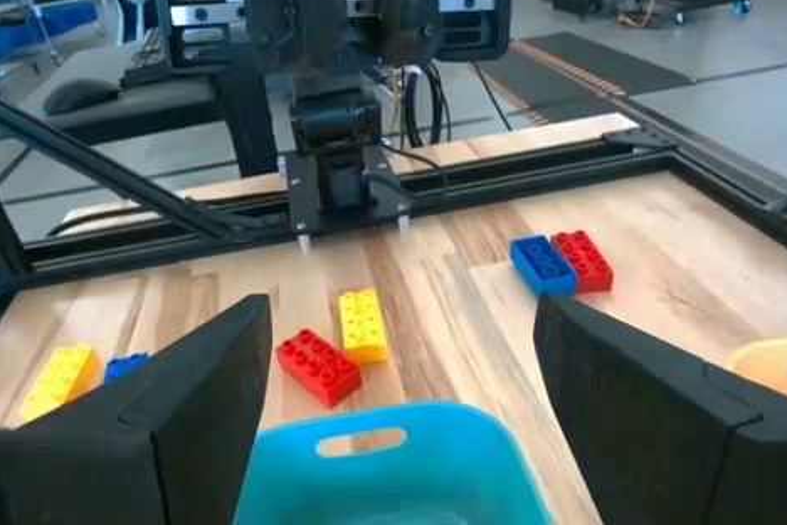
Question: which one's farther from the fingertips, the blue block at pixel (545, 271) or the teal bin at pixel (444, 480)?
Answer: the blue block

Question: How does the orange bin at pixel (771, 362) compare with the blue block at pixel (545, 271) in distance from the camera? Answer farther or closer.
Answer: closer

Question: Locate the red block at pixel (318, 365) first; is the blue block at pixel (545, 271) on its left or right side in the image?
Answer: right

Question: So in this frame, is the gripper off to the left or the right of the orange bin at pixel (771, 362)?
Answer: left

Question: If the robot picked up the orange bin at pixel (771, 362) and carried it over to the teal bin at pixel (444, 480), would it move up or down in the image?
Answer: down

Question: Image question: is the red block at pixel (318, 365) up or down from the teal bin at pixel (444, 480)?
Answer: up

